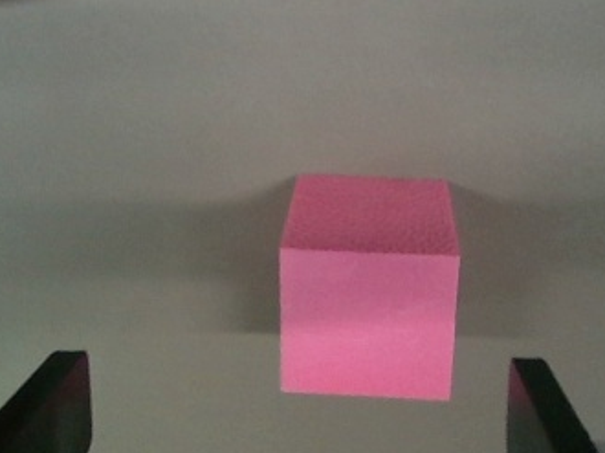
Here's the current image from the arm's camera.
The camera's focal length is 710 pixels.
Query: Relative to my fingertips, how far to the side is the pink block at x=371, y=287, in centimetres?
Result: Laterally, the pink block at x=371, y=287 lies away from the gripper tips by 1.9 cm right.
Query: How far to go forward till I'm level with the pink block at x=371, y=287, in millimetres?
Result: The fingertips would draw level with the pink block at x=371, y=287 after a forward move of 68 mm.
